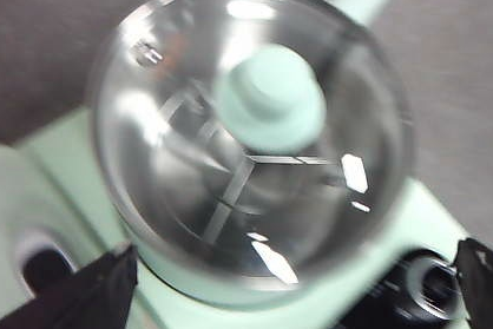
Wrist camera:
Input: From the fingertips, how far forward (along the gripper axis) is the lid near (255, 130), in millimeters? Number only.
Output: 111
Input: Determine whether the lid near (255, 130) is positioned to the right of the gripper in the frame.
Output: No
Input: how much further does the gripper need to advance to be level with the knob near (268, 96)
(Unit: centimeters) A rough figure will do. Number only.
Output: 10
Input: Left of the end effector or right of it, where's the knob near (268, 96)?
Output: left
